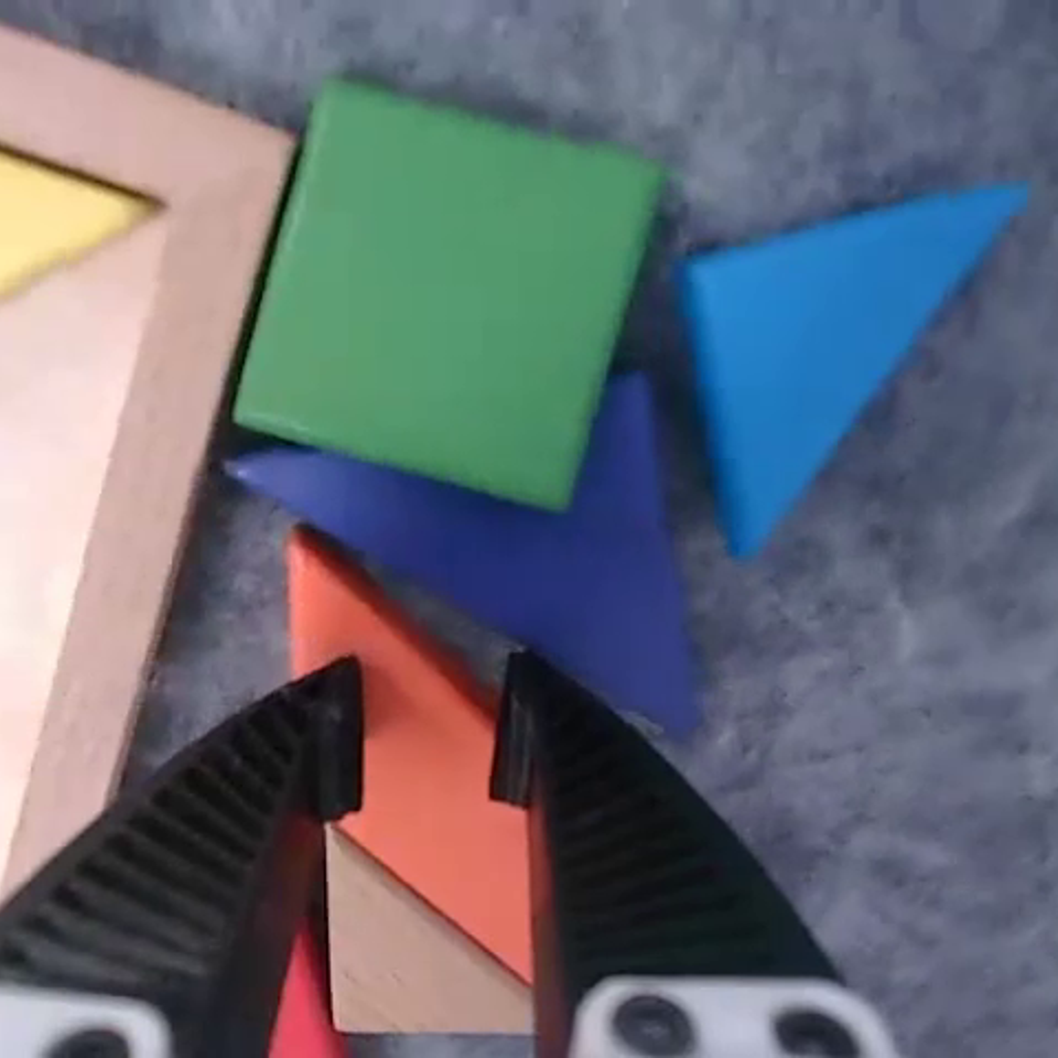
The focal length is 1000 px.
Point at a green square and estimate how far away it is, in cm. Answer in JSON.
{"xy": [452, 289], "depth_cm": 9.7}
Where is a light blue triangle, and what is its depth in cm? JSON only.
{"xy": [805, 331], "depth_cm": 10.3}
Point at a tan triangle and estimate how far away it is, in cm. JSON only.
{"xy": [408, 959], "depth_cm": 13.9}
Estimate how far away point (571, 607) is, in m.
0.117
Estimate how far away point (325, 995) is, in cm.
14.5
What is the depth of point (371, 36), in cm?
10.1
